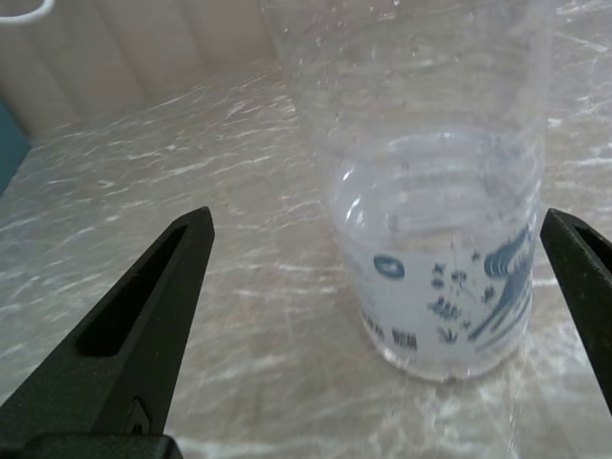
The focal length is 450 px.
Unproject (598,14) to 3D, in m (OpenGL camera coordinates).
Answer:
(0.297, 0.218, -0.438)

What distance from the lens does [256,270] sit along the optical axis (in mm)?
269

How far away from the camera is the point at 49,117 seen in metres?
0.514

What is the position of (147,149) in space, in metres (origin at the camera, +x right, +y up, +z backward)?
(-0.157, 0.079, -0.463)

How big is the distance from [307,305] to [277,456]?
0.078 m

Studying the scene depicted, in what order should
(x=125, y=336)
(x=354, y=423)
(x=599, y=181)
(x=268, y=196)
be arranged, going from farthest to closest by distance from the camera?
(x=268, y=196) > (x=599, y=181) > (x=354, y=423) > (x=125, y=336)

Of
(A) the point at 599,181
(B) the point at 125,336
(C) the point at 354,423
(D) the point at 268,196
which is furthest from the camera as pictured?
(D) the point at 268,196

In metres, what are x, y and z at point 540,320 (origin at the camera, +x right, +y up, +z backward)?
(0.102, -0.040, -0.187)

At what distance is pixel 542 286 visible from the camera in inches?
7.89

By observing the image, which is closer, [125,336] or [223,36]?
[125,336]

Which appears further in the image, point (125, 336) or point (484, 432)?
point (484, 432)

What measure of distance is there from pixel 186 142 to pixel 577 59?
0.364 meters

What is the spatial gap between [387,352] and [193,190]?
24.5cm

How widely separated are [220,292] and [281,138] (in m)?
0.186

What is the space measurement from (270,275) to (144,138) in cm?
29.2

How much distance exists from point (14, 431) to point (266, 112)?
1.395 feet

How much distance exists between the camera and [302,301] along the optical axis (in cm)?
23.8

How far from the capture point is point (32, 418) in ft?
0.215

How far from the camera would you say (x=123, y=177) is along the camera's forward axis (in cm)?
42.6

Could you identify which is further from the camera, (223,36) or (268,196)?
(223,36)

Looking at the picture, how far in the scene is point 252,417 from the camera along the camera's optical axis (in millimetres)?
191

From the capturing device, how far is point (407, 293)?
135 mm

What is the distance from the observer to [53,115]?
51.4 cm
